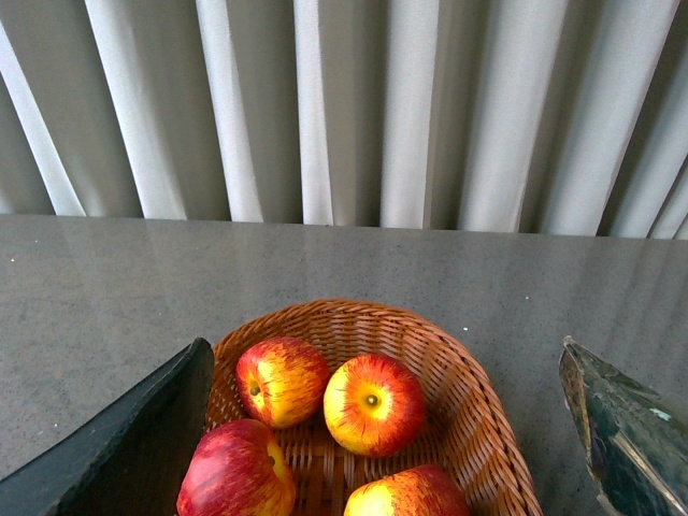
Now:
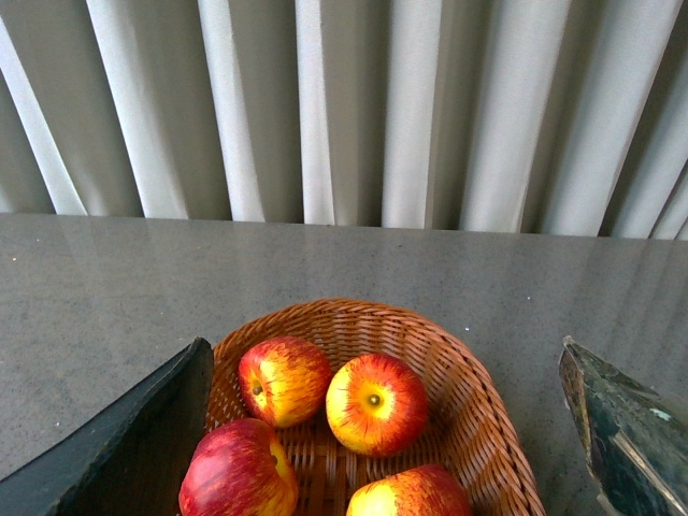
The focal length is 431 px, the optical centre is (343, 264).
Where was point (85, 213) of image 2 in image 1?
[84, 214]
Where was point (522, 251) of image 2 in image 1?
[521, 250]
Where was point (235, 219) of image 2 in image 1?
[234, 220]
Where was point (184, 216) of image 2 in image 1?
[182, 217]
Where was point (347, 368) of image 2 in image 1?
[345, 368]
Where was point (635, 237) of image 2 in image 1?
[634, 236]
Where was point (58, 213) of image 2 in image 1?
[57, 214]
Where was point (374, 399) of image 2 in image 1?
[372, 399]
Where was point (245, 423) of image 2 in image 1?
[243, 423]
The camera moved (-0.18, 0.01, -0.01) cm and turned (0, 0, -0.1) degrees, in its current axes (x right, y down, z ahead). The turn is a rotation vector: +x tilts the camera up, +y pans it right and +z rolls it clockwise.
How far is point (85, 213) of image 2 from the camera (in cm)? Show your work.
In image 1: (84, 214)
Lens distortion: small
Corrected for the turn = (84, 214) rotated by (0, 0, 0.1) degrees = (84, 214)
Parallax in x = 84 − 85 = -1 px, too small to triangulate
Depth ≈ 73.3 cm
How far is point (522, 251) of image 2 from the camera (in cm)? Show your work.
In image 1: (521, 250)
Lens distortion: small
Corrected for the turn = (521, 250) rotated by (0, 0, 0.1) degrees = (521, 250)
Parallax in x = 521 − 522 = -1 px, too small to triangulate
Depth ≈ 62.6 cm
